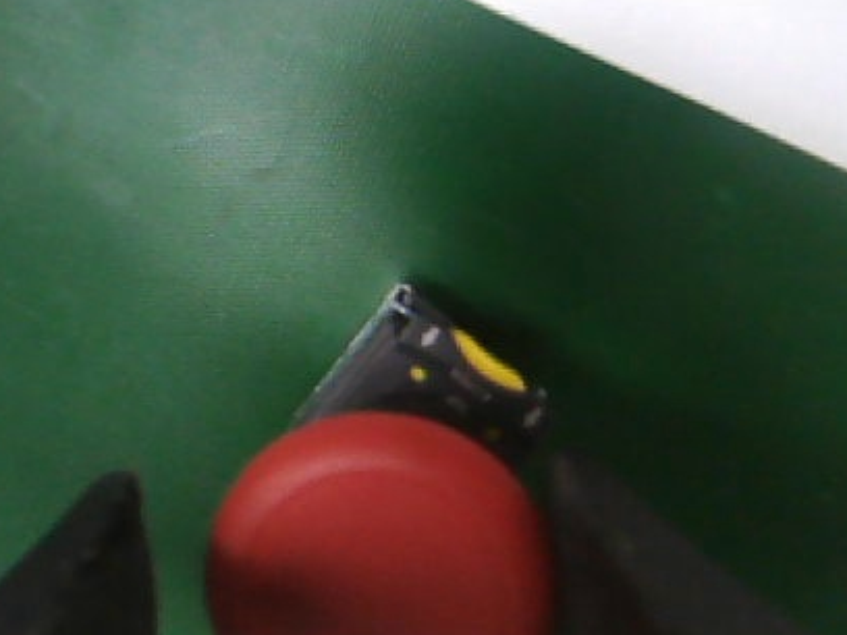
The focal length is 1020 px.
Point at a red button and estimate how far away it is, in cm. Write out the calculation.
Position in the image: (383, 590)
Opposite edges: (208, 585), (551, 585)
Span in pixels = 551 - 208 = 343 px
Real span: about 3.7 cm
Depth = focal length * real span / span in pixels = 1020 * 3.7 / 343 = 11.0 cm
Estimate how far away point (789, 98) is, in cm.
23.4
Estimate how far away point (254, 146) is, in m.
0.178
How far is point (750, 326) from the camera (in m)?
0.172
